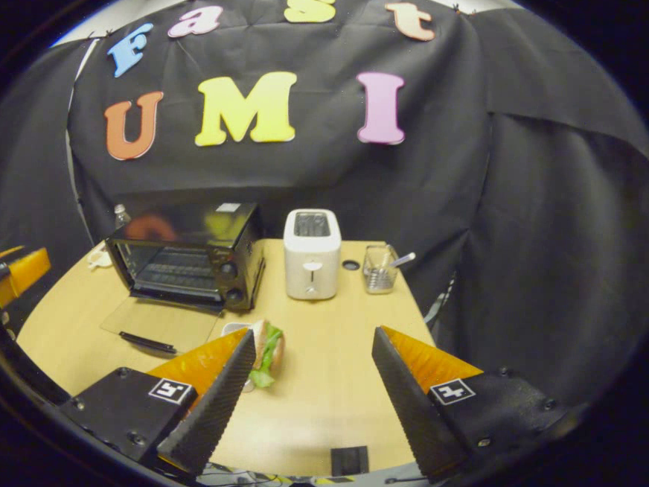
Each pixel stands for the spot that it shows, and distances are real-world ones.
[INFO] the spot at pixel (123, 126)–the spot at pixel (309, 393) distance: 116.7 cm
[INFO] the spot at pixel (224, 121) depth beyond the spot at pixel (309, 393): 35.0 cm
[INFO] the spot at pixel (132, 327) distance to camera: 39.5 cm
